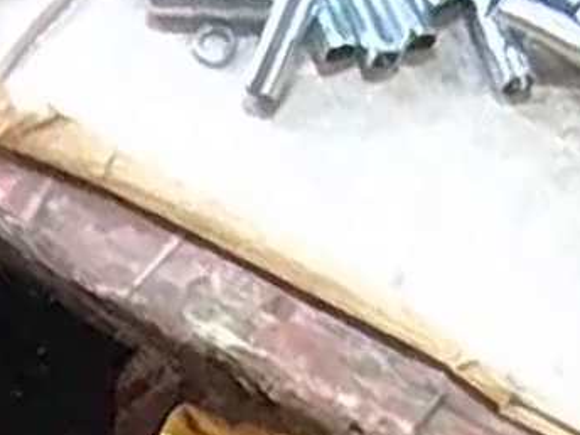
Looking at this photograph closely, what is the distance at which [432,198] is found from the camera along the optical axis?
358 millimetres

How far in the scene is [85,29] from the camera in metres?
0.379

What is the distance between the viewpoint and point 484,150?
365 mm

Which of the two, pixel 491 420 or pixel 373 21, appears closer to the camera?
pixel 491 420

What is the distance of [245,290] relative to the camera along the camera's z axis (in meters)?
0.345

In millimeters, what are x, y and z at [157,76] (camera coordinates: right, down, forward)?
(-39, -41, 372)

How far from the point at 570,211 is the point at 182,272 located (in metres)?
0.111

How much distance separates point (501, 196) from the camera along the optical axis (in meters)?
0.359

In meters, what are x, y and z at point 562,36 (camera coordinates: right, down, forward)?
(0.079, -0.053, 0.366)

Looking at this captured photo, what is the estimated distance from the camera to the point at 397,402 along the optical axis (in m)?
0.334

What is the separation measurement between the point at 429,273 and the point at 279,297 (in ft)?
0.137

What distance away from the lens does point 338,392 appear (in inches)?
13.10

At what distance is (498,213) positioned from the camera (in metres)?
0.357

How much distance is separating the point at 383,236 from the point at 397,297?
0.019 meters

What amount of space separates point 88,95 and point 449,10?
11.0cm

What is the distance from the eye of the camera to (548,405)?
332 mm

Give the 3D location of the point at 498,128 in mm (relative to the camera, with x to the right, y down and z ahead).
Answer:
(61, -26, 367)

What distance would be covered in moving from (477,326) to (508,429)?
1.13 inches

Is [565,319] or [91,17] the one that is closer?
[565,319]

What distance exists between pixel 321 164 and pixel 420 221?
1.31 inches
